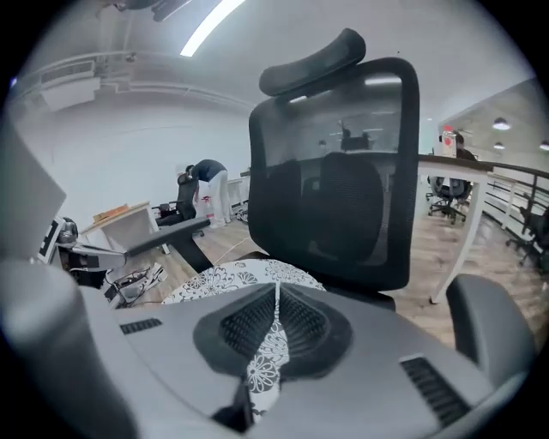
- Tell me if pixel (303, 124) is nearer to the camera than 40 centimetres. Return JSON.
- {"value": true}
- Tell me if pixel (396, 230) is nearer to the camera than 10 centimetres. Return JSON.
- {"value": false}
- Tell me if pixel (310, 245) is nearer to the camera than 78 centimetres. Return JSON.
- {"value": true}
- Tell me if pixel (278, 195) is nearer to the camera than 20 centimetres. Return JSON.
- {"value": false}
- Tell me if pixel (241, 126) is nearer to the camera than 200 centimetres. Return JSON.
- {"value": false}
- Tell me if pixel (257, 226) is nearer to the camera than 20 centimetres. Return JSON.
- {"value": false}
